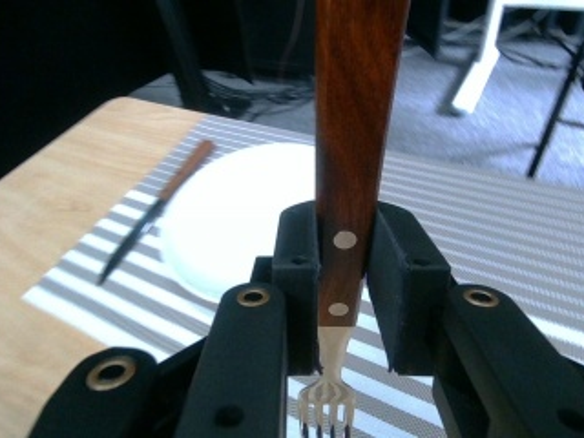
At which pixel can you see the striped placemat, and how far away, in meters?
(504, 219), 0.348 meters

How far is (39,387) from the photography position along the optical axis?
1.012 feet

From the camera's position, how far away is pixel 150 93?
5.484 ft

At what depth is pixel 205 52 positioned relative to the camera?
1583 mm

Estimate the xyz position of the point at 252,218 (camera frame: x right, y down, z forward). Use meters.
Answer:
(-0.038, -0.001, 0.391)

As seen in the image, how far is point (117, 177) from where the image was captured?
1.556 feet

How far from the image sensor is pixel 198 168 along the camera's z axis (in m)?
0.459

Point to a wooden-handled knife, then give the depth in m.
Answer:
(156, 208), 0.425 m

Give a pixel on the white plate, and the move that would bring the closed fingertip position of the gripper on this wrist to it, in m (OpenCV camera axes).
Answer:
(230,208), offset (-0.073, -0.017, 0.290)

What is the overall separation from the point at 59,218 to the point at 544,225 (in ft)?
1.596

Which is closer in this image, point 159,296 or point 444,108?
point 159,296

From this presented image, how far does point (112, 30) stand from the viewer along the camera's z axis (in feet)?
4.158

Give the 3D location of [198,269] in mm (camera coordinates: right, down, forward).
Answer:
(-82, 44, 351)

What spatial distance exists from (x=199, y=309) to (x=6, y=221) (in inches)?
10.95

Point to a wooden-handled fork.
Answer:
(353,137)

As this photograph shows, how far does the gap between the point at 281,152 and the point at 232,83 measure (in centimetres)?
137.2

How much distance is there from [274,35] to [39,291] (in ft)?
4.607

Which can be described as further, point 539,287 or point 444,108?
point 444,108

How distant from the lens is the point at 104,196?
45.5cm

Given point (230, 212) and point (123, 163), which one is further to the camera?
point (123, 163)

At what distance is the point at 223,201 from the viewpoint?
0.410m
